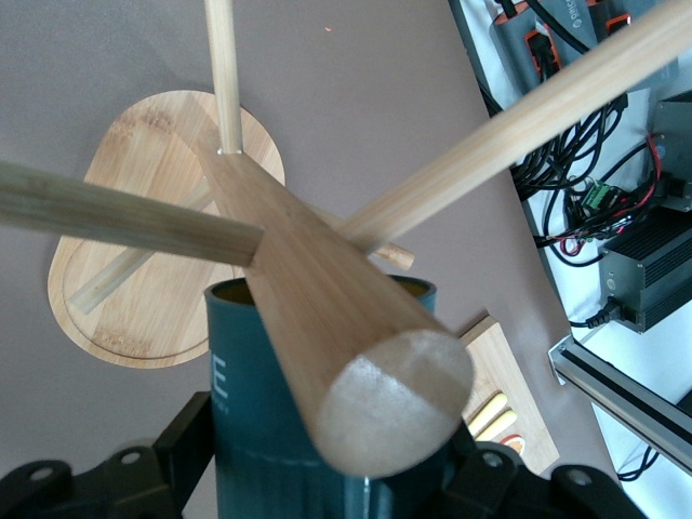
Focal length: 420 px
Could you tell me how far apart pixel column 468, row 145 and the cup at column 254, row 411 really are?
a: 4cm b: 8cm

b: 8cm

Under 20cm from the camera, the cup at column 254, row 411?
a: No b: Yes

b: Yes

Of the two, pixel column 56, row 141 and pixel column 607, row 163, which is closest to the camera?
a: pixel column 607, row 163 b: pixel column 56, row 141

b: pixel column 56, row 141

What's the depth to pixel column 458, row 140?
a: 19cm b: 38cm

b: 38cm

